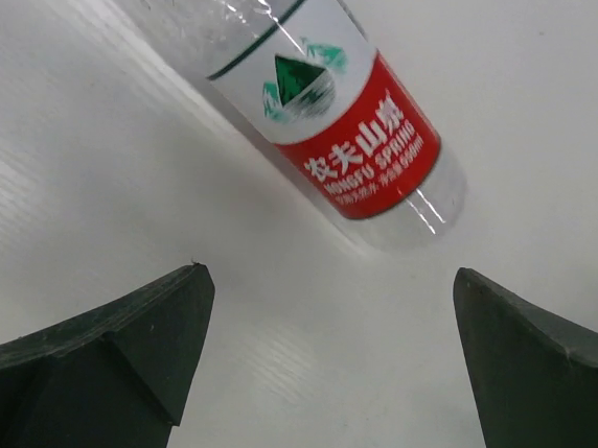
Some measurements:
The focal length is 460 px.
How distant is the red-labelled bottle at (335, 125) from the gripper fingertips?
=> approximately 6.6 centimetres
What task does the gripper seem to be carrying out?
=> It seems to be approaching a bottle to pick it up.
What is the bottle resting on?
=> It is resting on a plain, pale grey surface.
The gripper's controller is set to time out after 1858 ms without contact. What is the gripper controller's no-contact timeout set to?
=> 1858 ms
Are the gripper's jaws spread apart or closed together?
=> The jaws are spread apart.
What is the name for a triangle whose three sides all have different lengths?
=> It is called a scalene triangle.
